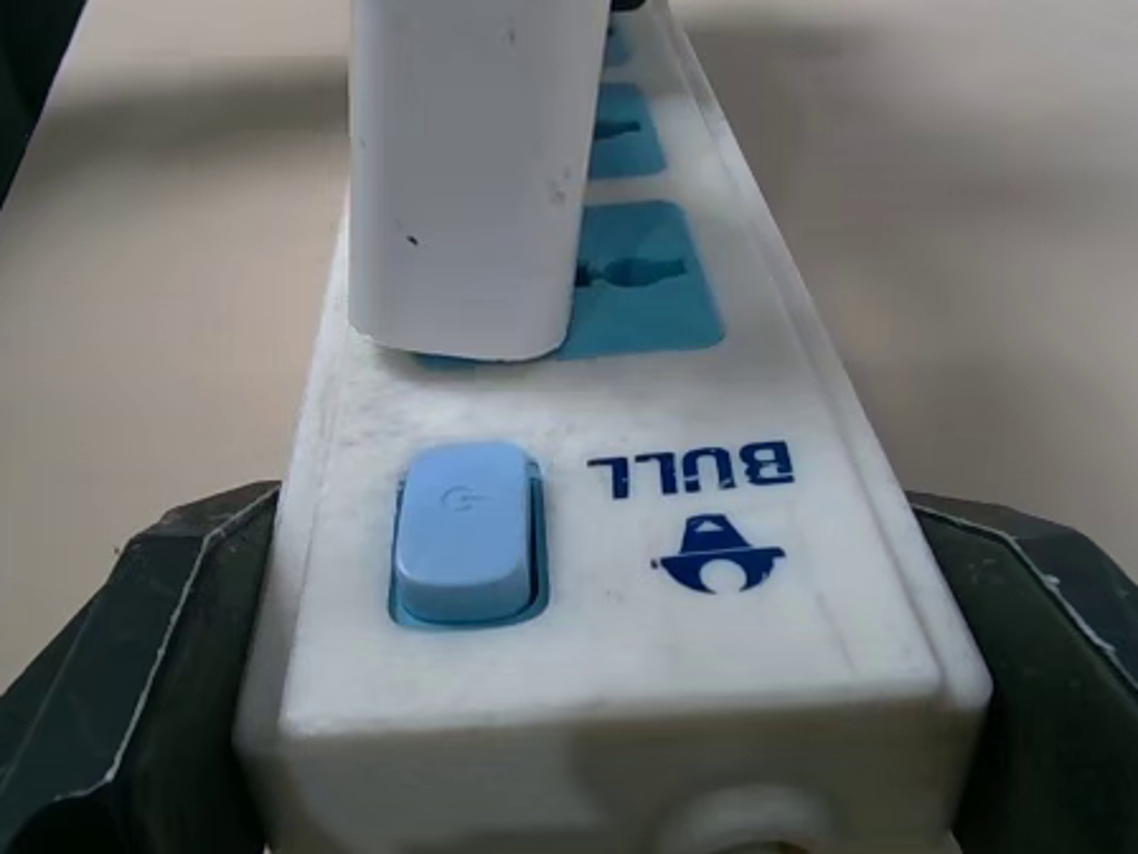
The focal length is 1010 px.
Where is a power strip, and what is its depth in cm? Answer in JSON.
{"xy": [593, 578], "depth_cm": 7.8}
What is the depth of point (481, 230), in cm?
9.3
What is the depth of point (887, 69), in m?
0.238
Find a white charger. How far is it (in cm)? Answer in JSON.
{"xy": [478, 80], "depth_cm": 8.6}
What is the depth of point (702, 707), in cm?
6.9
